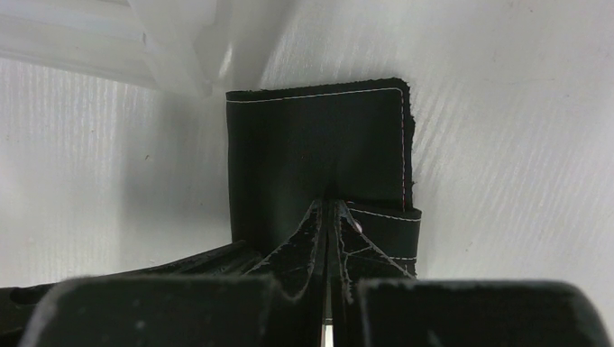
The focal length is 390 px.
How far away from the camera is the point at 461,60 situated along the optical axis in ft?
0.48

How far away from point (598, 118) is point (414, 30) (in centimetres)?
8.2

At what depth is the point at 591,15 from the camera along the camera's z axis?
136mm

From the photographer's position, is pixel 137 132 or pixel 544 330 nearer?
pixel 544 330

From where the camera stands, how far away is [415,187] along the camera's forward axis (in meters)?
0.17

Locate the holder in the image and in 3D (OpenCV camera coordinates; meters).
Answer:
(312, 149), at (0.003, -0.010, 0.165)

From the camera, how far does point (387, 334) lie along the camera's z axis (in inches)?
1.23

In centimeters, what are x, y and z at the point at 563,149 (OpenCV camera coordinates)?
(10.6, -1.0, 15.3)

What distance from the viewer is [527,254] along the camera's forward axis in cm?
16.9

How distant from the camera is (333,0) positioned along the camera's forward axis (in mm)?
147

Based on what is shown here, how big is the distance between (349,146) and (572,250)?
11.0cm

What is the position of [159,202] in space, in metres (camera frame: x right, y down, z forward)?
(-0.068, 0.013, 0.184)

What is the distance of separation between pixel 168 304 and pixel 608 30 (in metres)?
0.17

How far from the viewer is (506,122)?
152mm

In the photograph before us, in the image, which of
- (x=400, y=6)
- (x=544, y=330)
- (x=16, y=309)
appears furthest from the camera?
(x=400, y=6)

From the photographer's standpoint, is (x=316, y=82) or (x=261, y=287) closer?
(x=261, y=287)

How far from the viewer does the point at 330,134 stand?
0.16 metres

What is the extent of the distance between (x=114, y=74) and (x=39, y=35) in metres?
0.04
